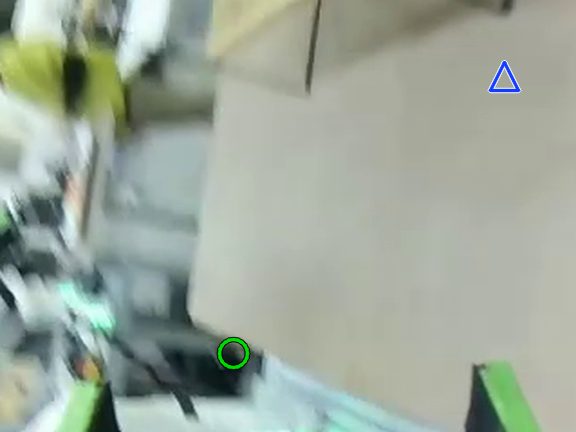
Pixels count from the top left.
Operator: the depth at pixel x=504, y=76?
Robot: 57.1 cm
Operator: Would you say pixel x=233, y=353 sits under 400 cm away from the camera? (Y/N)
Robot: Y
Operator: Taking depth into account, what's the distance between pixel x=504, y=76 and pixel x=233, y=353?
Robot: 211.0 cm
